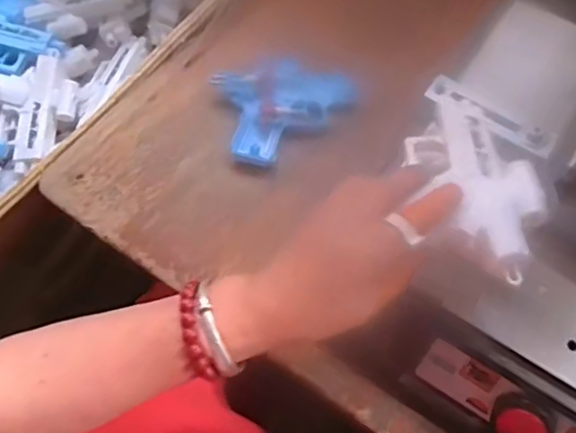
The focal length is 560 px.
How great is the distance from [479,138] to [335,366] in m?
0.223

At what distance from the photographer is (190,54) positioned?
61.2 cm

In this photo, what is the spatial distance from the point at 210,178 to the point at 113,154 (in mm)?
100

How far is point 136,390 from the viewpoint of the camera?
36.4 centimetres

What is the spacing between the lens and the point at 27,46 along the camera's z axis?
67.8 centimetres

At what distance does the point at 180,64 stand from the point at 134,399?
0.369 meters

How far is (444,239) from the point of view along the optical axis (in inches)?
14.16

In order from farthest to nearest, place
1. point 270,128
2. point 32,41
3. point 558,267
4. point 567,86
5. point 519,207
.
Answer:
1. point 32,41
2. point 270,128
3. point 567,86
4. point 558,267
5. point 519,207

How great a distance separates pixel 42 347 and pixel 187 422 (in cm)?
17.8

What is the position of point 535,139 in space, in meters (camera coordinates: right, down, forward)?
(0.205, -0.064, 0.442)

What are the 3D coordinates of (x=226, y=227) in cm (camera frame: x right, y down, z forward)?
(-5.7, 1.0, 53.8)

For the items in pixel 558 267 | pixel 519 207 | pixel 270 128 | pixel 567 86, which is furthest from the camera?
pixel 270 128

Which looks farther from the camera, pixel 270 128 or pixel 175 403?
pixel 270 128

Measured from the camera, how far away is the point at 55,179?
55.9 cm

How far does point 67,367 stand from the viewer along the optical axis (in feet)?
1.167

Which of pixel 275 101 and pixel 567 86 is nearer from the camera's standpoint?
pixel 567 86

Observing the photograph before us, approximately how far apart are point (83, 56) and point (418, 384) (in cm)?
56.0

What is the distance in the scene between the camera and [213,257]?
20.71 inches

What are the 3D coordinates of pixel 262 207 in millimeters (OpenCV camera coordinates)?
(-23, -9, 544)

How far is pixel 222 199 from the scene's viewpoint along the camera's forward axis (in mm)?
547

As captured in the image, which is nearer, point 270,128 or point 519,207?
point 519,207

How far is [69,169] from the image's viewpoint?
0.558m

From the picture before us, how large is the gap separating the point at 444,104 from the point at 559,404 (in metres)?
0.234
